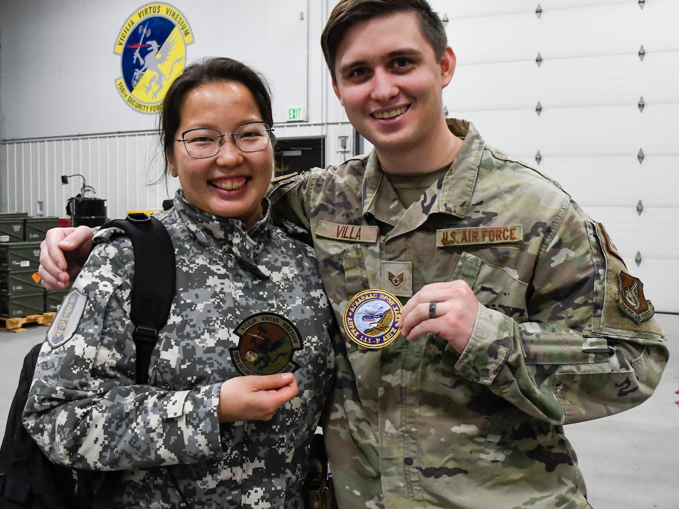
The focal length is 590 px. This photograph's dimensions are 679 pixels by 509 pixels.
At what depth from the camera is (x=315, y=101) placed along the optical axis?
9360mm

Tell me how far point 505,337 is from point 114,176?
11.1m

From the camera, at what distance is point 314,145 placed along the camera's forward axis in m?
9.53

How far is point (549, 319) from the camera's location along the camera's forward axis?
136cm

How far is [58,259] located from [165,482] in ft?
2.09

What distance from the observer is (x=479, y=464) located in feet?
4.50

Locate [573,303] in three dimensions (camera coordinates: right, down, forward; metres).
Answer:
(0.52, 0.11, 1.33)

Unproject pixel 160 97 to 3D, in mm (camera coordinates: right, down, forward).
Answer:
(-3170, -2781, 10299)

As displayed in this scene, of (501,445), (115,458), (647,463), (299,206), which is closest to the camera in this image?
(115,458)

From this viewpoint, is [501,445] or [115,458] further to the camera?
[501,445]

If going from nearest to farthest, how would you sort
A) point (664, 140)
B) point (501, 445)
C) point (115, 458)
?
point (115, 458), point (501, 445), point (664, 140)

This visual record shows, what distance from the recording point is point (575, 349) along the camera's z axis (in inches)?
50.3

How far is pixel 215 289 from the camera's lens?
1.38 m

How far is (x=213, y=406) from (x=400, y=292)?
54cm

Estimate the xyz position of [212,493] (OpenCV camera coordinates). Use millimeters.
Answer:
(-282, 529, 1305)

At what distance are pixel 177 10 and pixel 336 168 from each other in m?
9.95

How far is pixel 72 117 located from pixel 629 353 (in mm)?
12364

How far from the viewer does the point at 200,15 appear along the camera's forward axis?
33.5 feet

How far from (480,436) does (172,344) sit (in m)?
0.74

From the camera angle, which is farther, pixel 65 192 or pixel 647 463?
pixel 65 192

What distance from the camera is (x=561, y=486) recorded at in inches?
54.3

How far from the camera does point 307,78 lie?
9.41 meters

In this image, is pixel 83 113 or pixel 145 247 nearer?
pixel 145 247
